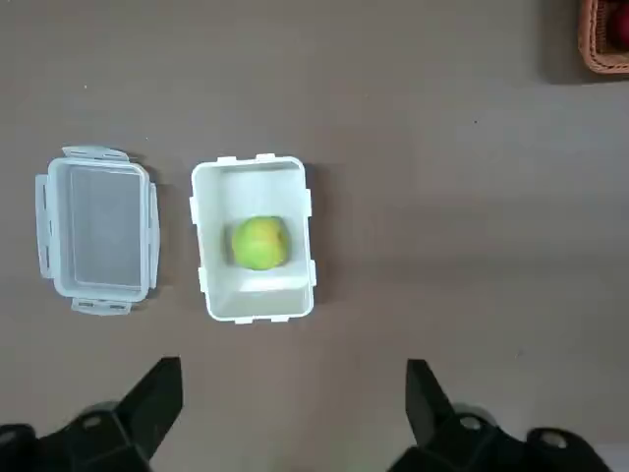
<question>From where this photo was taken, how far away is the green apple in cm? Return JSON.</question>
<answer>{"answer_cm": 55.9}</answer>
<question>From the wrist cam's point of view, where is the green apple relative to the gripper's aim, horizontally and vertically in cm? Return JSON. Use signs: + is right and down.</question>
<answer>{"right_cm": -7.9, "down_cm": -0.4}</answer>
